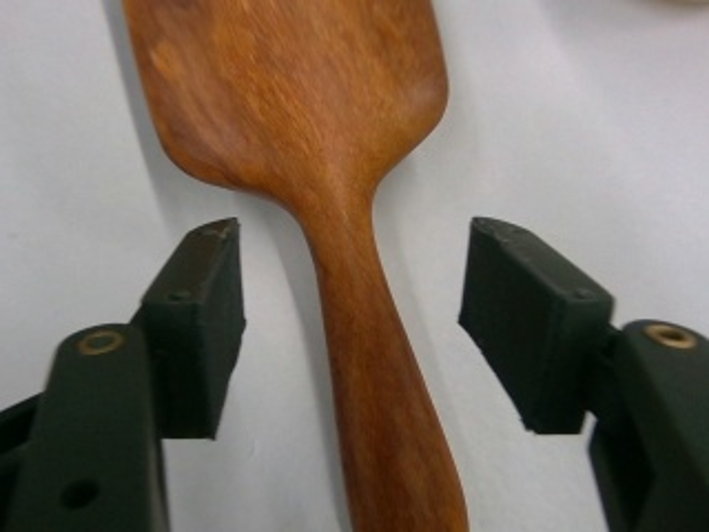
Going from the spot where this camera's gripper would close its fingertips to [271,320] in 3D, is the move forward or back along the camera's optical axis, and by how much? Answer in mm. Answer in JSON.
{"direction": "forward", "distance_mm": 26}

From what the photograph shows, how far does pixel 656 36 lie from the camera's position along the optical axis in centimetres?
18.4

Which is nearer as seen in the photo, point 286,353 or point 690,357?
point 690,357

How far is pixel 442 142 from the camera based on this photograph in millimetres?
161

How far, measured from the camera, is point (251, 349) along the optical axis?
0.447 feet

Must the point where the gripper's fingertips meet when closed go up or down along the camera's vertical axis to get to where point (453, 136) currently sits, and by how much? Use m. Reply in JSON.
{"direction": "up", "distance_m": 0.049}

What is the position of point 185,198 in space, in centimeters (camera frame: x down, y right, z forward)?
(-2.0, -5.1, 14.2)

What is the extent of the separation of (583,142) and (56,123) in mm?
172

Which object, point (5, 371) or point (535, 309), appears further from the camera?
point (5, 371)

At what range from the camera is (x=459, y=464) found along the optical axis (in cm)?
13.9

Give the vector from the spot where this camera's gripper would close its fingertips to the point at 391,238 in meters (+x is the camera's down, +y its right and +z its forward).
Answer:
(-0.015, 0.010, 0.038)

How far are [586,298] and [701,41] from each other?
0.17 metres

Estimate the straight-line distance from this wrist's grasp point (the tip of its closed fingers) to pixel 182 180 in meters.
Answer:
0.07

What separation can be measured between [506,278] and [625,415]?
0.03 meters

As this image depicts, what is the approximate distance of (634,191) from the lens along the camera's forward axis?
0.17 metres

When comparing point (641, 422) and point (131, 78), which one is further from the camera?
point (131, 78)

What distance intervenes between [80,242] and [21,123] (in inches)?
1.70

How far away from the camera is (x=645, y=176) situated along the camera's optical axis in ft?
0.56

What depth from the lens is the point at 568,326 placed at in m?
0.08

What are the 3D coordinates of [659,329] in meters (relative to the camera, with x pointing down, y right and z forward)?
(0.010, 0.046, 0.076)

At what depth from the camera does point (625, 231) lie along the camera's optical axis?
16.4 centimetres

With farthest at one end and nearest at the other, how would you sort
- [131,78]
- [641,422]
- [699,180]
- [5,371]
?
[699,180] → [131,78] → [5,371] → [641,422]

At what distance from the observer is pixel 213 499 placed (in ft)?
0.41

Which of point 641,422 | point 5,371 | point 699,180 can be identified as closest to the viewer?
point 641,422

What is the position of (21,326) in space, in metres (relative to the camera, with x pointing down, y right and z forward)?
(0.017, -0.093, 0.127)
